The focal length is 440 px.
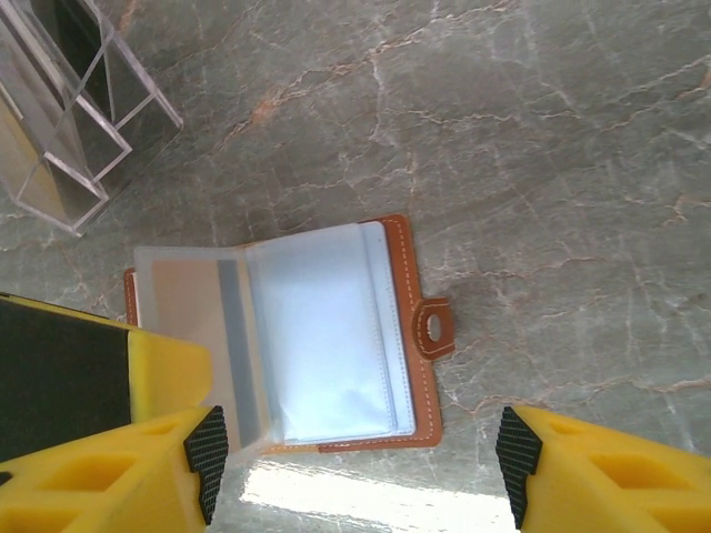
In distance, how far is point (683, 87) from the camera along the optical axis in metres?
0.172

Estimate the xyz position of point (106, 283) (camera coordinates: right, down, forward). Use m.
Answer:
(-0.146, 0.012, 0.248)

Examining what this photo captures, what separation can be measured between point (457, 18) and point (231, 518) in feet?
0.875

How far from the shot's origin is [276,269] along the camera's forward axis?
209 mm

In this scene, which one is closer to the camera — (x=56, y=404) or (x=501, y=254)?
(x=56, y=404)

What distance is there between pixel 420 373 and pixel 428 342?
1.4 centimetres

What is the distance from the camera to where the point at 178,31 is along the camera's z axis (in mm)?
243

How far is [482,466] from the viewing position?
186 millimetres

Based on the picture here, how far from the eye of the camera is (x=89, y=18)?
0.616 feet

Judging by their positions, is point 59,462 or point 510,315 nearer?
point 59,462

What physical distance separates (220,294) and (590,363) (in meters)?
0.160

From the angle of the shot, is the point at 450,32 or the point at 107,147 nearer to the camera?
the point at 450,32

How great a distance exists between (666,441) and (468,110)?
0.518ft

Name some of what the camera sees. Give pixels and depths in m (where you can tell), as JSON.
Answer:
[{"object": "clear acrylic box", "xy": [67, 100]}, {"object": "tan credit card", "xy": [189, 322], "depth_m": 0.175}, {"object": "card holder", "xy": [333, 333], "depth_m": 0.197}]

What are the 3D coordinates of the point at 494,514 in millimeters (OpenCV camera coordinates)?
(58, 107, 183)

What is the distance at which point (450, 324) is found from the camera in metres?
0.193

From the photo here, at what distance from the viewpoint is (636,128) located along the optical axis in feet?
0.578

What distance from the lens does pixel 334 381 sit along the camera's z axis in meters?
0.196
